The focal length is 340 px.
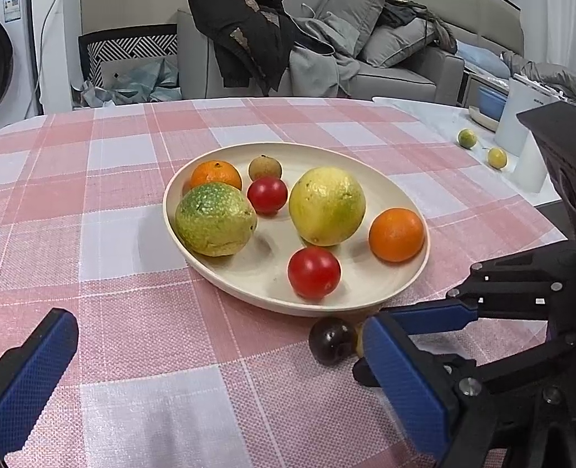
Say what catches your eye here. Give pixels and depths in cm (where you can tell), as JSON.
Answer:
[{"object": "white side table", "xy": [510, 175], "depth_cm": 67.8}, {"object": "sofa", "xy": [391, 83], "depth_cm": 134.9}, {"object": "dark plum", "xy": [331, 340], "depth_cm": 17.1}, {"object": "cream plate", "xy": [345, 304]}]

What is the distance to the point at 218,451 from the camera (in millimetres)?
129

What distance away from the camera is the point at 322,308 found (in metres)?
0.175

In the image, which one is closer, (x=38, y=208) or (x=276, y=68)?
(x=38, y=208)

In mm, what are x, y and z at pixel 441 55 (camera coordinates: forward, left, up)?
(1415, -805, 847)

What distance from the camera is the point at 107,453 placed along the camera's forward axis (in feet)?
0.373

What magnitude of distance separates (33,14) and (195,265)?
133.7cm

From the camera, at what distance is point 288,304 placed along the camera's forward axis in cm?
17.1

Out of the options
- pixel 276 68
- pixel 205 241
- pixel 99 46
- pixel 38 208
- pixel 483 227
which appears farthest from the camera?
pixel 99 46

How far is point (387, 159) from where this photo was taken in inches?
15.60

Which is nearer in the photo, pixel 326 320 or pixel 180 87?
pixel 326 320

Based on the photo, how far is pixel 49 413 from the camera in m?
0.117

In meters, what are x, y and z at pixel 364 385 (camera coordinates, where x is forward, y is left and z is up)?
(0.169, -0.044, -0.081)

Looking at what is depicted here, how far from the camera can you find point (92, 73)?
1392 mm

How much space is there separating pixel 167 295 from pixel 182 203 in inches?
2.26

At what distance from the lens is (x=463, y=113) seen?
1076mm

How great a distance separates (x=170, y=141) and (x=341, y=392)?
12.30 inches

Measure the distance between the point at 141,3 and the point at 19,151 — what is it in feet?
5.223
